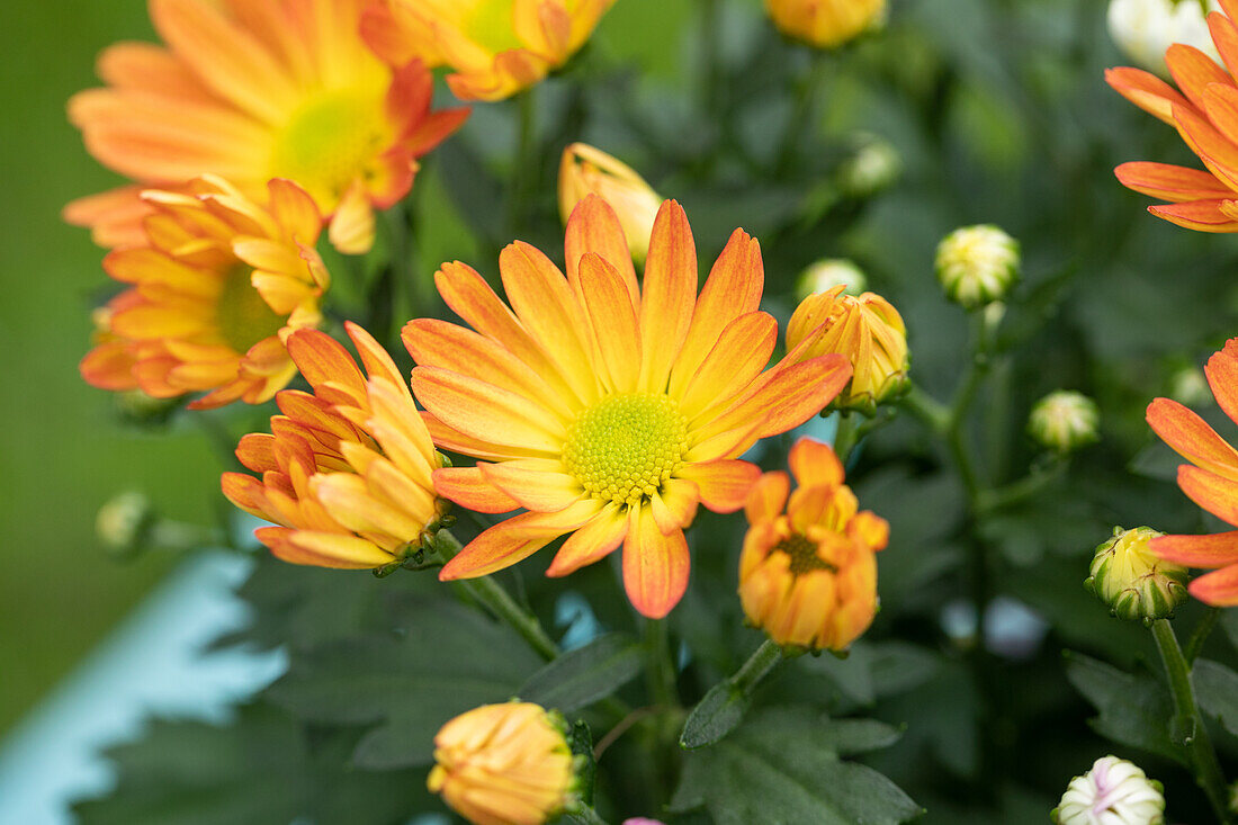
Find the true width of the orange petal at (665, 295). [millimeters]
6 millimeters

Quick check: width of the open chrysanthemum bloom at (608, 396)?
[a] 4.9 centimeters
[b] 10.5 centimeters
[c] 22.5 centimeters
a

